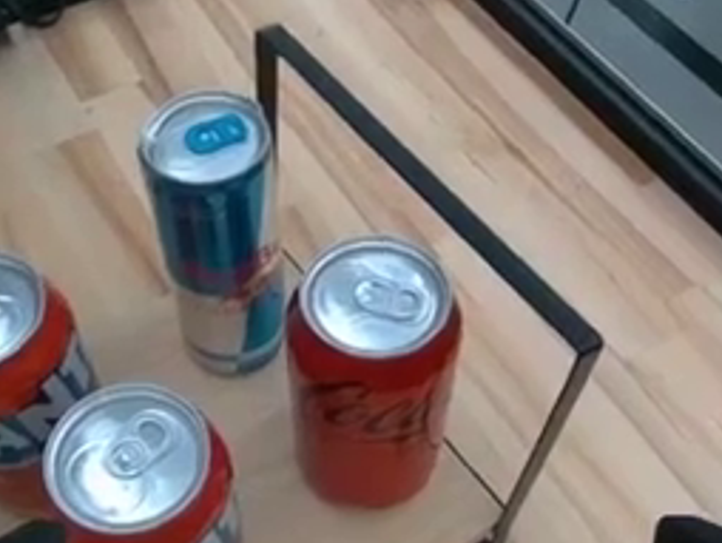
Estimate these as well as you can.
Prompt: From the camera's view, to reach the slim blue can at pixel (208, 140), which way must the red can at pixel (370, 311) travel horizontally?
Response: left

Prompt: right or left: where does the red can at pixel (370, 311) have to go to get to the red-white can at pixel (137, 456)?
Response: left

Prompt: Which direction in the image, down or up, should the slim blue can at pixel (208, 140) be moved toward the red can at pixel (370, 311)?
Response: down

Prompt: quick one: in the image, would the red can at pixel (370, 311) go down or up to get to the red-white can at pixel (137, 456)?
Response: down

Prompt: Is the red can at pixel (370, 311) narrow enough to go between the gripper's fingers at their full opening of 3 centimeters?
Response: Nope

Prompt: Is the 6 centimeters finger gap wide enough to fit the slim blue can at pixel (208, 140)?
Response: Yep

